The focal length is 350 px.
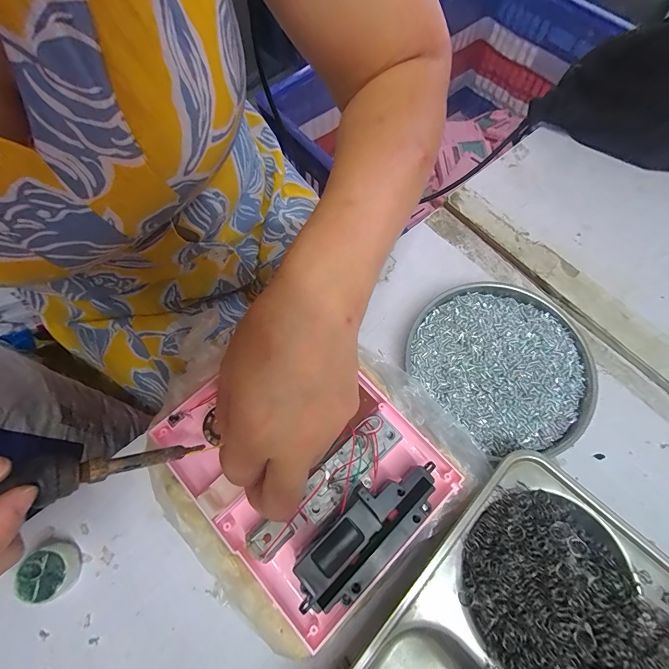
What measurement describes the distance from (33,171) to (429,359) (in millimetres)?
268

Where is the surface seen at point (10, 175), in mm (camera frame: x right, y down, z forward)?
(-162, -79, 176)

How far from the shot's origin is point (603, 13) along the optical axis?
0.87 m

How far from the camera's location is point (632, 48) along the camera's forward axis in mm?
308

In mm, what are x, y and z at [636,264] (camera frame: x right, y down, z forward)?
(264, -61, 308)

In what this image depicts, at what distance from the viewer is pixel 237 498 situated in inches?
8.90

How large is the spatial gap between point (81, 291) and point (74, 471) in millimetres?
221

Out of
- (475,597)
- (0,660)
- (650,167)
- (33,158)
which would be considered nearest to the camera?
(33,158)

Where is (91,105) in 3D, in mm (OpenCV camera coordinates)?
(-122, -114, 177)

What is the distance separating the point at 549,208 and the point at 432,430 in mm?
249

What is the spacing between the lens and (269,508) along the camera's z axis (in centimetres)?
18.4

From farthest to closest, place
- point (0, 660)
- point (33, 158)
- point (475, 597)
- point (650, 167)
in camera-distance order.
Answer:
1. point (650, 167)
2. point (0, 660)
3. point (475, 597)
4. point (33, 158)

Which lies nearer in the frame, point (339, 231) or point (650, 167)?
point (339, 231)

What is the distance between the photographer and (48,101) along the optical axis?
0.17m

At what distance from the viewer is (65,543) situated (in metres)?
0.25

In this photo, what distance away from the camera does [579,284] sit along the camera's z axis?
0.30 meters

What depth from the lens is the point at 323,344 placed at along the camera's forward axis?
0.608ft

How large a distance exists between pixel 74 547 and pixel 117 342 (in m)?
0.20

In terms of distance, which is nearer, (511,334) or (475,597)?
(475,597)

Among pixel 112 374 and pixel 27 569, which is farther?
pixel 112 374

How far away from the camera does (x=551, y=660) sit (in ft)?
0.60

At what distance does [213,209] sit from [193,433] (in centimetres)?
19.7

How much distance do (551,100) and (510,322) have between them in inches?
9.90
